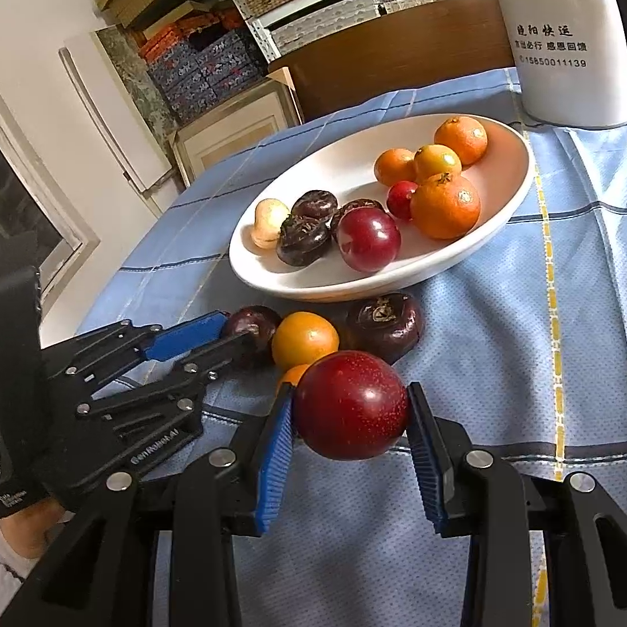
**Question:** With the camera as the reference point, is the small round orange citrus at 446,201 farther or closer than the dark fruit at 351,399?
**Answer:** farther

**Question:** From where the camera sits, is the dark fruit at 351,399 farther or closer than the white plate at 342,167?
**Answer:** closer

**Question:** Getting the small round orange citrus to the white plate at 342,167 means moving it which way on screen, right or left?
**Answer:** left

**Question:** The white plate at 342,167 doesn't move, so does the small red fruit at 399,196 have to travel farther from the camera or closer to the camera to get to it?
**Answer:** farther

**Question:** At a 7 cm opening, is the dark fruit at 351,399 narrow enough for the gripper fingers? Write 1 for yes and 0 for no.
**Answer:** 1

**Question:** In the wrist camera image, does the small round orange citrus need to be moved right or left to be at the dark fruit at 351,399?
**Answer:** left

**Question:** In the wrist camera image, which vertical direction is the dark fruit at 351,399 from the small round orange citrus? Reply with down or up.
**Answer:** down

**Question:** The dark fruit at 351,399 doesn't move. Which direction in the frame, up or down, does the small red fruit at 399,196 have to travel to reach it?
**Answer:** down

